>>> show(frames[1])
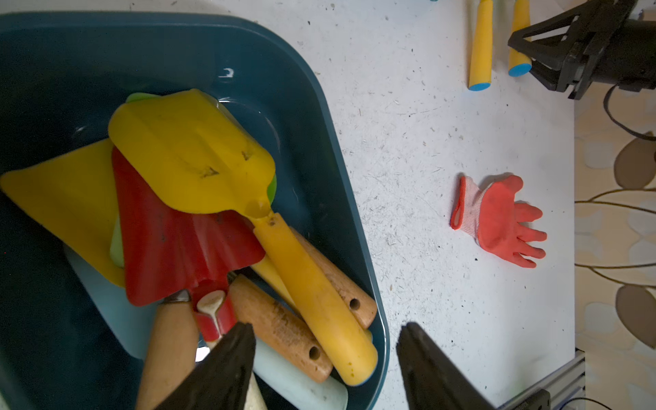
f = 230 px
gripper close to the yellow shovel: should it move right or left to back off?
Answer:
Right.
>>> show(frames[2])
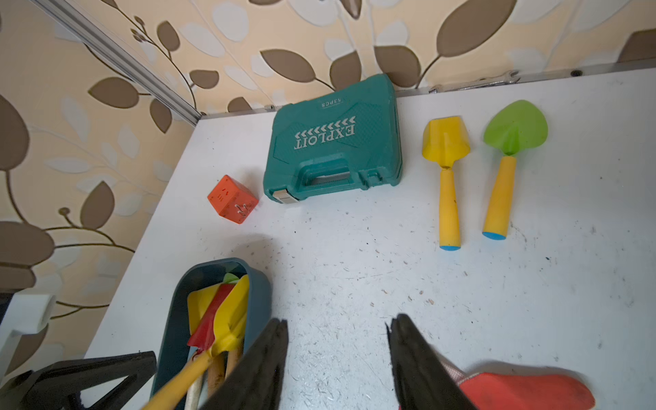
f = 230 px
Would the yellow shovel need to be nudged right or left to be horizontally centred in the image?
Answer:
Left.
